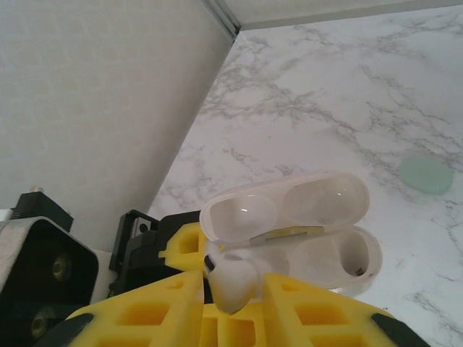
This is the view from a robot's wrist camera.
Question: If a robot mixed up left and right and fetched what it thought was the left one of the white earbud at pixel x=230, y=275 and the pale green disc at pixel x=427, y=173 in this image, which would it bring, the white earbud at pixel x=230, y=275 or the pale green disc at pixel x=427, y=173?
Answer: the pale green disc

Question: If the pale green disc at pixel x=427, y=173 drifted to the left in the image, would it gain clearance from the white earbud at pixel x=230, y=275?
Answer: no

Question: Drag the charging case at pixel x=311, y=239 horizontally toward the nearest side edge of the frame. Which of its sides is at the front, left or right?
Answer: right

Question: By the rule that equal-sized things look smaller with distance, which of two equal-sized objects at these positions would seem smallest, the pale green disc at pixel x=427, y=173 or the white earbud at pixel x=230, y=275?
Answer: the pale green disc

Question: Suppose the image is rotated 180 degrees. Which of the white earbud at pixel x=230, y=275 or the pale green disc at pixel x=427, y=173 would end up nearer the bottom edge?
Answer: the pale green disc

